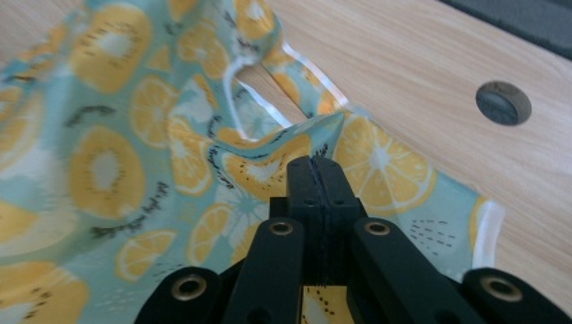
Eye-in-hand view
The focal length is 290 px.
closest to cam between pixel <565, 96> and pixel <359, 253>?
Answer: Pixel <359, 253>
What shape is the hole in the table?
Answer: Round.
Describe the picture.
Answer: A black gripper is over a crumpled light blue-green cloth with a yellow fruit print and white edging, lying on a light wood-look table with a round hole in it.
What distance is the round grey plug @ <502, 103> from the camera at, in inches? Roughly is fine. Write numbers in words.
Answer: Eleven inches
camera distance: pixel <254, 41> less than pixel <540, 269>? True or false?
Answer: False
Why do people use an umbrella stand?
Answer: It holds wet umbrellas and keeps them from dripping on the floor.
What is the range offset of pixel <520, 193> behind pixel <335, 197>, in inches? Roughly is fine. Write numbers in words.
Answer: Six inches
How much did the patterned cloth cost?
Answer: I can't tell the cloth's price from the photo.
